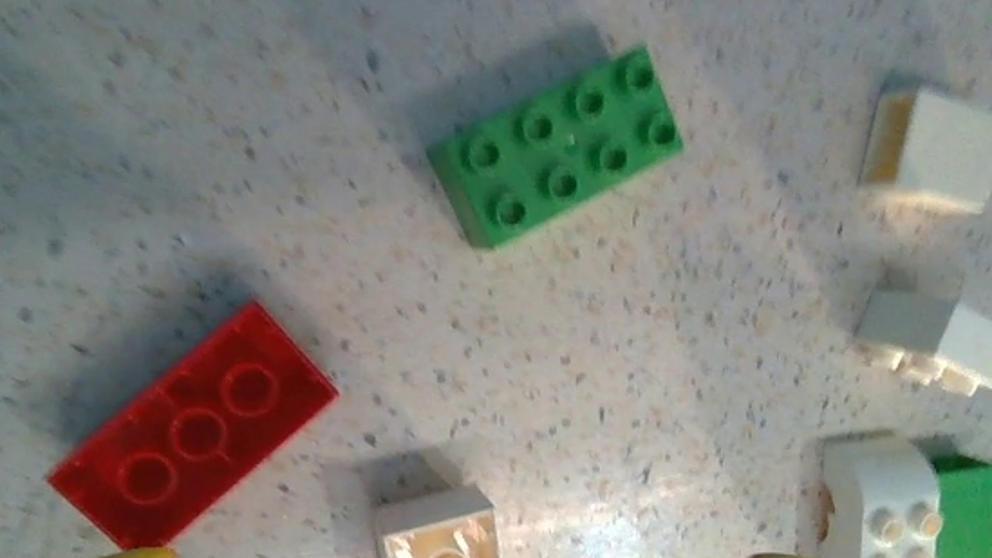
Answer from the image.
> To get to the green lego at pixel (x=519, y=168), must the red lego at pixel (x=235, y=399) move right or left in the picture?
right
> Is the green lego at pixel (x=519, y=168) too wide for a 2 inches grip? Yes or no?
no
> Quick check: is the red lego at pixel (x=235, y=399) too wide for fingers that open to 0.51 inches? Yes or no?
yes
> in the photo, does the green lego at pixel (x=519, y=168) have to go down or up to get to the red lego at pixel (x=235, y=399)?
down
